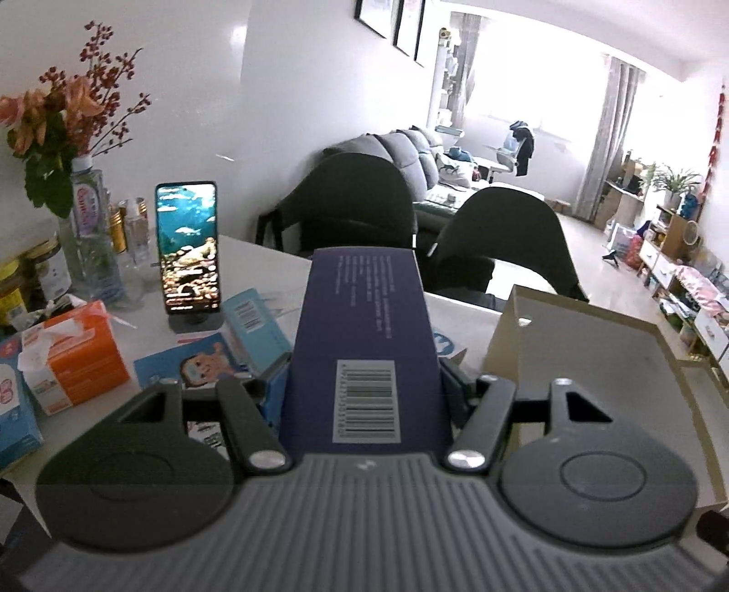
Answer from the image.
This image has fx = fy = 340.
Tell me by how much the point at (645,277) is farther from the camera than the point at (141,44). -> Roughly 1.832 metres farther from the camera.
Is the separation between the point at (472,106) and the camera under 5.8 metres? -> Yes
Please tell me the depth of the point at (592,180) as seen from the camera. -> I'd say 3.792 metres.
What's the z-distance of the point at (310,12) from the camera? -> I'd say 1.094 metres.
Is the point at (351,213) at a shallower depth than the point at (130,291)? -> No
